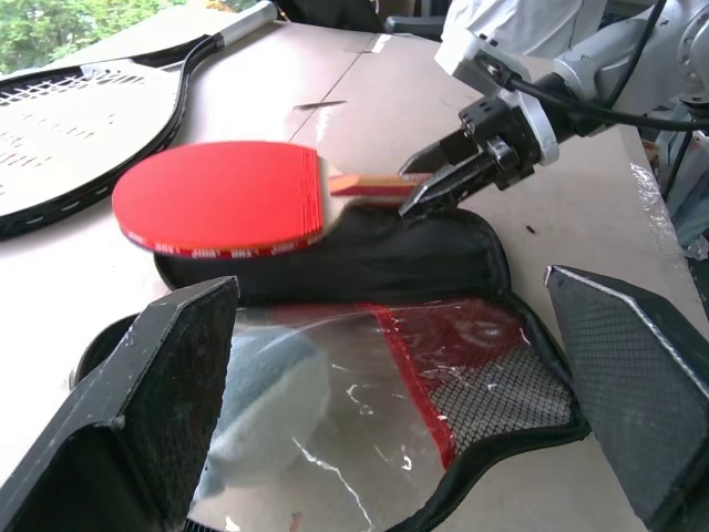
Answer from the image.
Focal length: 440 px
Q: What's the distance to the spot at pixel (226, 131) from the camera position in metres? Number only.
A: 0.460
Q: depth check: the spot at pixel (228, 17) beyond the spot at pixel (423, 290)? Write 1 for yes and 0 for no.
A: 1
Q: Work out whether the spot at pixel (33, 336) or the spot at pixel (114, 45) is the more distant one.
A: spot at pixel (114, 45)
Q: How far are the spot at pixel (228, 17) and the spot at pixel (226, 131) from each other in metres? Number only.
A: 0.341
